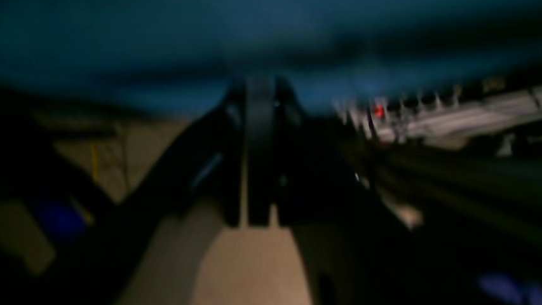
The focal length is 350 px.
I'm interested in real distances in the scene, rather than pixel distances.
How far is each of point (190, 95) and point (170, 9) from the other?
3.9 centimetres

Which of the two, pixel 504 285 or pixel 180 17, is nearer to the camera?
pixel 180 17

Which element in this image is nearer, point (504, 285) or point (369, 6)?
point (369, 6)

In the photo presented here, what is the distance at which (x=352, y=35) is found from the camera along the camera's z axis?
0.505ft

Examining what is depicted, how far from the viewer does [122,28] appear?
5.92 inches

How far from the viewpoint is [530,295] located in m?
0.21

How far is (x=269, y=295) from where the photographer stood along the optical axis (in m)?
0.89

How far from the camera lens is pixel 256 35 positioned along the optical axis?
15.1 cm

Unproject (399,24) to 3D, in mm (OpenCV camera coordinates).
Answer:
(57, -57, 152)

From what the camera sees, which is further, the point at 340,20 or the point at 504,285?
the point at 504,285

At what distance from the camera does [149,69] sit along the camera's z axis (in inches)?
6.06

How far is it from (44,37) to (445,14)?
0.18 meters

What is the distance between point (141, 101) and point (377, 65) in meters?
0.11

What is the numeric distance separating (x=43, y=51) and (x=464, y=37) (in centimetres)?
19.5

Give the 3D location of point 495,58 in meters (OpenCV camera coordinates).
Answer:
(0.110, -0.046, 0.170)

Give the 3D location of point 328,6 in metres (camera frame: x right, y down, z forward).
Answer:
(0.025, -0.064, 0.148)

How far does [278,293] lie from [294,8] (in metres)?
0.85

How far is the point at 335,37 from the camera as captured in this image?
15.4 cm

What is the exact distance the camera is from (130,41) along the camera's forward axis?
15.1 cm

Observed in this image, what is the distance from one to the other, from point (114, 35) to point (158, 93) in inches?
1.27

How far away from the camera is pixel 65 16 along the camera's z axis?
15.0cm
